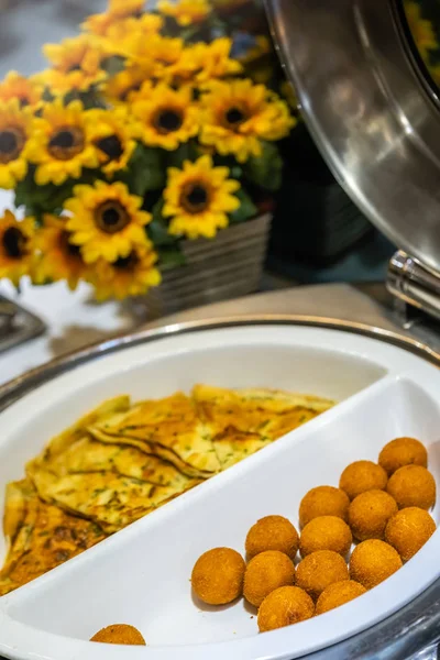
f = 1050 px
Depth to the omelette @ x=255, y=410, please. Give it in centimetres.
88.3 centimetres
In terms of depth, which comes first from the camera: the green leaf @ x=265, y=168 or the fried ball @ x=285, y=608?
the fried ball
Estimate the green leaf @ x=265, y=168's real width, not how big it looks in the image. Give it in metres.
0.042 metres
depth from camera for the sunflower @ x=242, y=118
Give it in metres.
0.947 metres
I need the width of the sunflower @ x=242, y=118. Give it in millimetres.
82 millimetres
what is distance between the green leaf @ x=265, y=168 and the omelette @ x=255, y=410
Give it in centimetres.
23.2 centimetres
